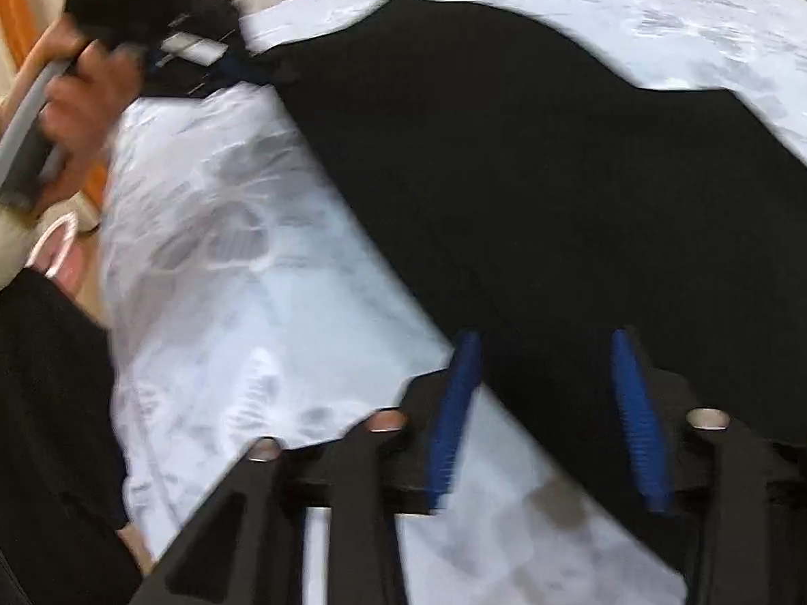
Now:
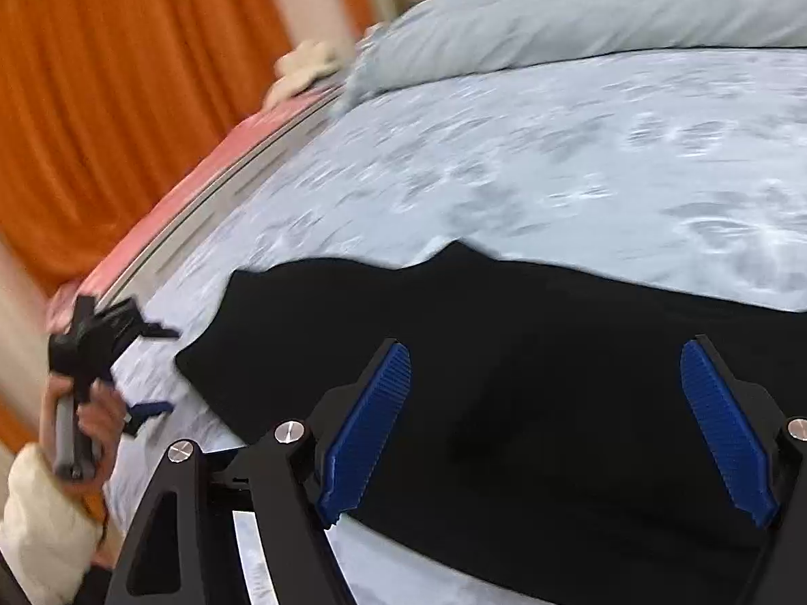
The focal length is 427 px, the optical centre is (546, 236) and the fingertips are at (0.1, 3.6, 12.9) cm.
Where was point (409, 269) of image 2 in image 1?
[652, 92]
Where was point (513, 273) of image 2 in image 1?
[784, 165]
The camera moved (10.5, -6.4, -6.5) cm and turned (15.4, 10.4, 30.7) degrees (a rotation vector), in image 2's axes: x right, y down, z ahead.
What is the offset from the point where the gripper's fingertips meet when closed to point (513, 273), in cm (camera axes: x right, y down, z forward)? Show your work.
Match in image 1: (784, 165)
Lens distortion: too large to triangulate
Estimated depth ≈ 32.1 cm
Right of the camera = (x - centre x) × depth / focal length = (513 - 546) × 32.1 / 427 = -2.5 cm
Down from the camera = (y - centre y) × depth / focal length = (273 - 236) × 32.1 / 427 = 2.8 cm
Offset = (right, down, depth) - fingertips = (-2.5, 2.8, 32.1) - (0.1, 3.6, 12.9) = (-2.6, -0.8, 19.2) cm
Is that point where the fingertips would close? no
